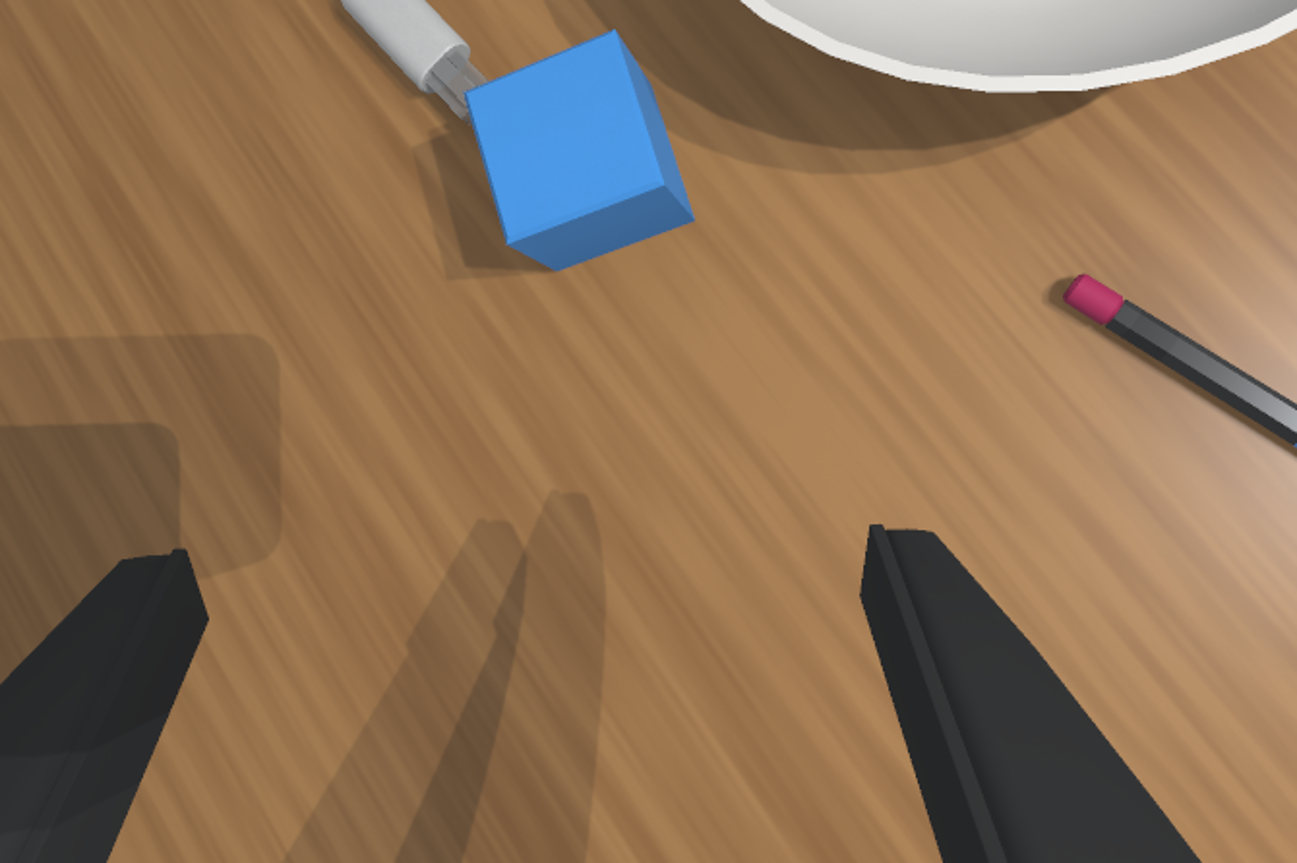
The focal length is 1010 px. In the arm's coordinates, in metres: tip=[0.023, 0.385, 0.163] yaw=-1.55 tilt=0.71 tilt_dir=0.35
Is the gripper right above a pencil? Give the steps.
Pencil: at (1193, 362)
Going straight down, the gripper lands at: (710, 511)
Error right in the image ≈ 0.105 m
Error up in the image ≈ 0.029 m
Image right, in the arm's axes = (cos(yaw), sin(yaw)) = (cos(-1.55), sin(-1.55)) = (0.021, -1.000)
Image up, in the arm's axes = (-sin(yaw), cos(yaw)) = (1.000, 0.021)
Move = error right × image right + error up × image up = 0.105 × (0.021, -1.000) + 0.029 × (1.000, 0.021) = (0.031, -0.104) m
Target = tip + move = (0.023, 0.385) + (0.031, -0.104) = (0.054, 0.281) m
Distance to move = √(0.031² + (-0.104)²) = 0.109 m
Lined up (within 0.02 m)? 0.109 ≥ 0.02, so no
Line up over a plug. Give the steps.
Plug: at (409, 29)
Going straight down, the gripper lands at: (710, 511)
Error right in the image ≈ -0.071 m
Error up in the image ≈ 0.125 m
Image right, in the arm's axes = (cos(yaw), sin(yaw)) = (cos(-1.55), sin(-1.55)) = (0.021, -1.000)
Image up, in the arm's axes = (-sin(yaw), cos(yaw)) = (1.000, 0.021)
Move = error right × image right + error up × image up = -0.071 × (0.021, -1.000) + 0.125 × (1.000, 0.021) = (0.124, 0.074) m
Target = tip + move = (0.023, 0.385) + (0.124, 0.074) = (0.147, 0.459) m
Distance to move = √(0.124² + 0.074²) = 0.144 m
Lined up before the move (within 0.02 m)? 0.144 ≥ 0.02, so no
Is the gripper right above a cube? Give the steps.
Cube: at (577, 153)
Going straight down, the gripper lands at: (710, 511)
Error right in the image ≈ -0.019 m
Error up in the image ≈ 0.078 m
Image right, in the arm's axes = (cos(yaw), sin(yaw)) = (cos(-1.55), sin(-1.55)) = (0.021, -1.000)
Image up, in the arm's axes = (-sin(yaw), cos(yaw)) = (1.000, 0.021)
Move = error right × image right + error up × image up = -0.019 × (0.021, -1.000) + 0.078 × (1.000, 0.021) = (0.078, 0.021) m
Target = tip + move = (0.023, 0.385) + (0.078, 0.021) = (0.101, 0.406) m
Distance to move = √(0.078² + 0.021²) = 0.081 m
Lined up (within 0.02 m)? 0.081 ≥ 0.02, so no
